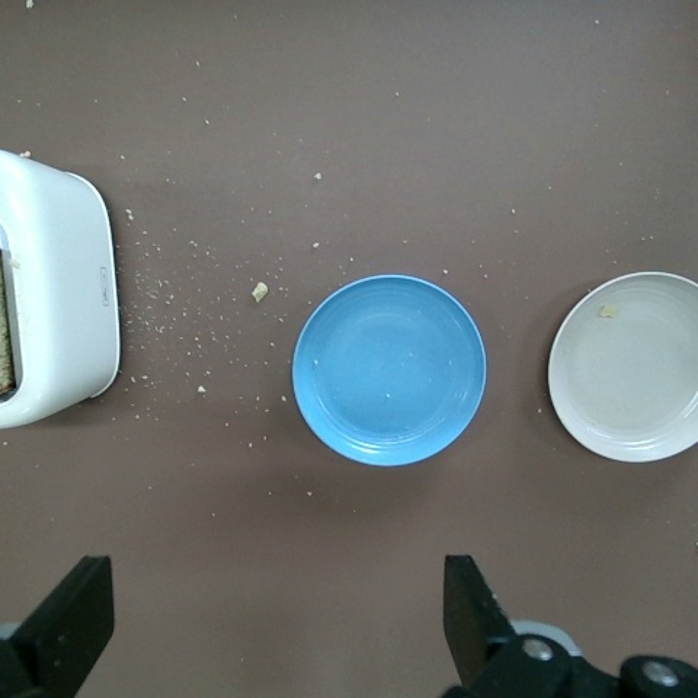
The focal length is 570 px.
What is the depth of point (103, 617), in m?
0.145
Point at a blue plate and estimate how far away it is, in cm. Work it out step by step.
Location: (390, 355)
Edges: (293, 370), (484, 370)
Size in pixels = 484 − 293 = 191 px
Real size ≈ 19.5 cm
Distance from the camera = focal length × real size / size in pixels = 570 × 19.5 / 191 = 58.2 cm
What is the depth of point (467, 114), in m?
0.560
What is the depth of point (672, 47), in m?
0.551
